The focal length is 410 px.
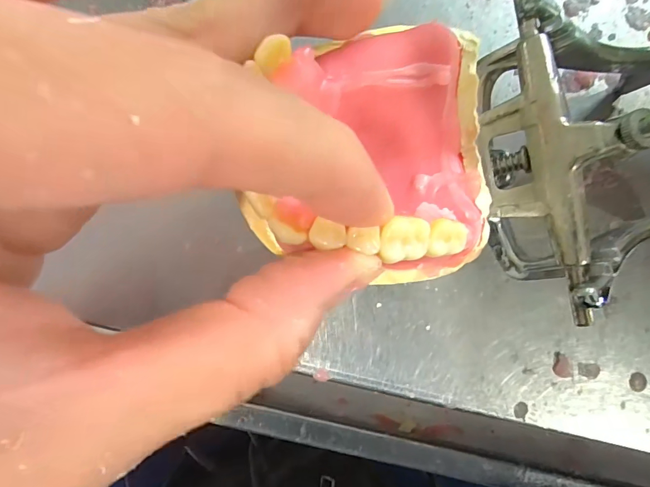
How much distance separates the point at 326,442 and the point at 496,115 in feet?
0.61

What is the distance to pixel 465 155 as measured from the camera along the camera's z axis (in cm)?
10.1

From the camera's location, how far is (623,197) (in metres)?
0.15

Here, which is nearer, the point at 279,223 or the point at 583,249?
the point at 279,223

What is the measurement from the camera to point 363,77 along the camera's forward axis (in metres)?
0.09

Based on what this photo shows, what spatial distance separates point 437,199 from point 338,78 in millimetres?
35

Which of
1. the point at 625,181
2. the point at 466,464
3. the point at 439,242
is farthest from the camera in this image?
the point at 466,464

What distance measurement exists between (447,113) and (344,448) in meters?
0.19

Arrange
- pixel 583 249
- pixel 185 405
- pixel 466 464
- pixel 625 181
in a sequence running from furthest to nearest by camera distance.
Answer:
pixel 466 464 → pixel 625 181 → pixel 583 249 → pixel 185 405

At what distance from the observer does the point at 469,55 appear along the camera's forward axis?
0.308ft

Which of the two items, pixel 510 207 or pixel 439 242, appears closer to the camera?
pixel 439 242

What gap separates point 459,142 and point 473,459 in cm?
20.1

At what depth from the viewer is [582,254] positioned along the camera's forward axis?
0.11m

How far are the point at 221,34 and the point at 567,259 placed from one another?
10.4cm

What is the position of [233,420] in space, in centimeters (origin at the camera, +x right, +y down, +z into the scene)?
(-4.8, 9.4, 21.9)

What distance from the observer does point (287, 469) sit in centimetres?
32.8

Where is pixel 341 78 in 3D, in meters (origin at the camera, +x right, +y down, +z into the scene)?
(0.004, -0.036, 0.090)

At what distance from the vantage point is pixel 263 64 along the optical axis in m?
0.08

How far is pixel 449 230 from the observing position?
8.3 centimetres

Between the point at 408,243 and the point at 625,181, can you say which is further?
the point at 625,181

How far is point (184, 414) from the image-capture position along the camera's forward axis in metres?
0.06

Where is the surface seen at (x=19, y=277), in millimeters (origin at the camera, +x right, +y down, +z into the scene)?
(-56, 6, 76)

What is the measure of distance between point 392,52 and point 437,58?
0.41 inches
